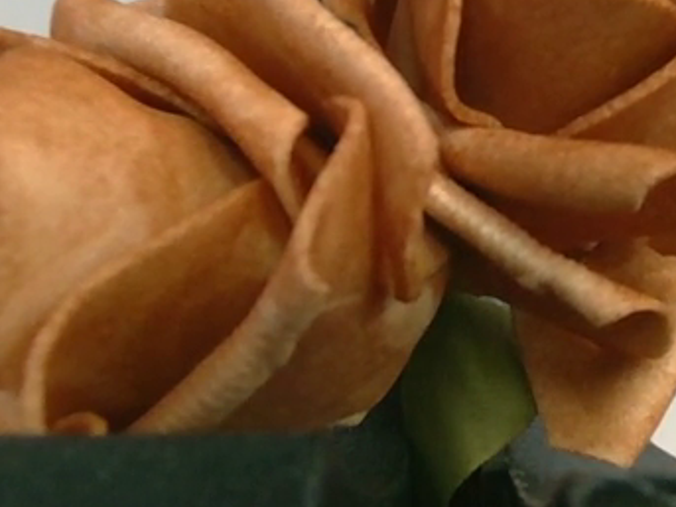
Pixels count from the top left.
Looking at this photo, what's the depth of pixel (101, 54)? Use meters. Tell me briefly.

Along the camera's viewing axis, pixel (101, 54) is 0.075 m out.

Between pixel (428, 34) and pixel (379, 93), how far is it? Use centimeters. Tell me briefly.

The Euclidean distance from pixel (379, 93) to pixel (428, 34) measures 0.7 cm.

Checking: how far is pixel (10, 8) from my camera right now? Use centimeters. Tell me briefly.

The depth of pixel (10, 8) is 33.8 cm.

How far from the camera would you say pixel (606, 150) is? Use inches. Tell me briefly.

From where the picture was taken, pixel (606, 150) is about 2.5 in away.

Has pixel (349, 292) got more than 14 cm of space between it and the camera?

No

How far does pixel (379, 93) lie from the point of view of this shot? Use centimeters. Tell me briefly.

Pixel (379, 93) sits 6.9 cm from the camera.

